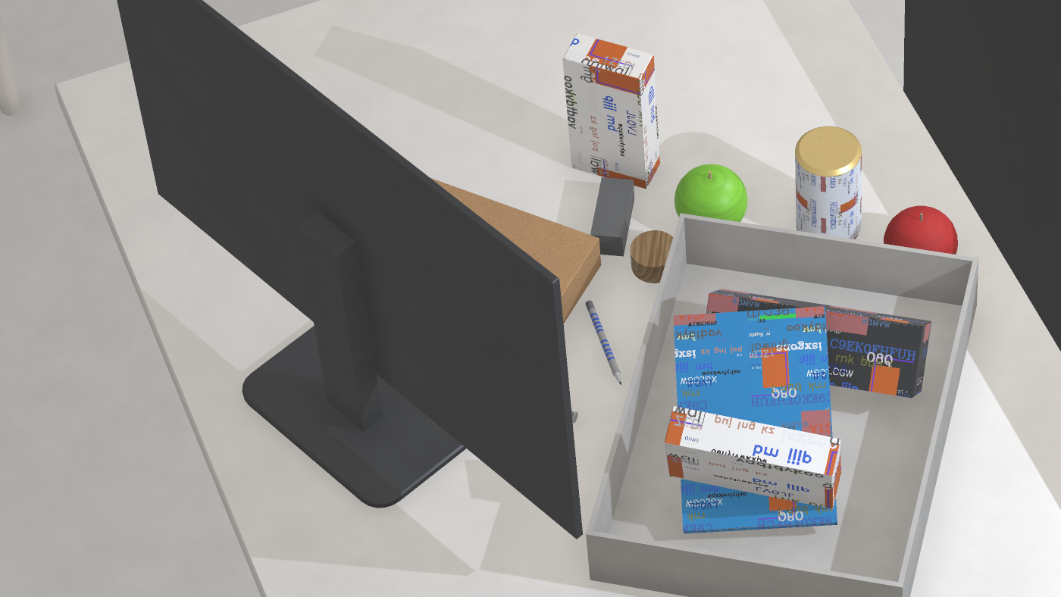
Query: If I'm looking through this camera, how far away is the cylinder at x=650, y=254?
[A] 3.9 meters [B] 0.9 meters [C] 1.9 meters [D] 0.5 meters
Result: A
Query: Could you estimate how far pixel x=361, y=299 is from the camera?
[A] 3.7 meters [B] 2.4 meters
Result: A
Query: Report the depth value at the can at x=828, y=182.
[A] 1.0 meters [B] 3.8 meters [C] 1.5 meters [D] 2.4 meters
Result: B
